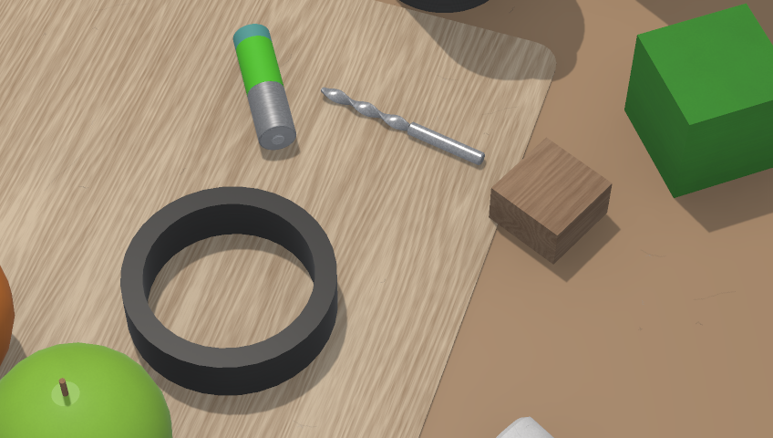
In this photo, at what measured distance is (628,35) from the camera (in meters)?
0.97

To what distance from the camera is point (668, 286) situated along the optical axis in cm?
88.3

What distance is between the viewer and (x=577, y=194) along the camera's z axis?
2.893 ft

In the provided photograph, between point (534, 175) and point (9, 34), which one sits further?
point (9, 34)

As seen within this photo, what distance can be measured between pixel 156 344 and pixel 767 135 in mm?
297

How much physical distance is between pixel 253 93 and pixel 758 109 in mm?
236

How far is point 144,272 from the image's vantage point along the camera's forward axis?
860 mm

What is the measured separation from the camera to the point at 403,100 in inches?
37.10

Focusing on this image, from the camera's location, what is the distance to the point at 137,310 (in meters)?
0.84

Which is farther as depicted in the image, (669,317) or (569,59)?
(569,59)

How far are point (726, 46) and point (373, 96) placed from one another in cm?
17.2

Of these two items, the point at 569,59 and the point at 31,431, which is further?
the point at 569,59

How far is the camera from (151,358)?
847mm

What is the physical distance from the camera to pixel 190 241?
89.1cm

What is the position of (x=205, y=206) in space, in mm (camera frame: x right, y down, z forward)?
(-82, -6, 876)

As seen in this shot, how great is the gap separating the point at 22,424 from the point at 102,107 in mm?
222

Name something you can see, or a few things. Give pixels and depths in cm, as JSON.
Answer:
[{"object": "block", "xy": [550, 200], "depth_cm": 88.0}]

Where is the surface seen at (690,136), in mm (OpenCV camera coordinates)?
(137, -37, 873)
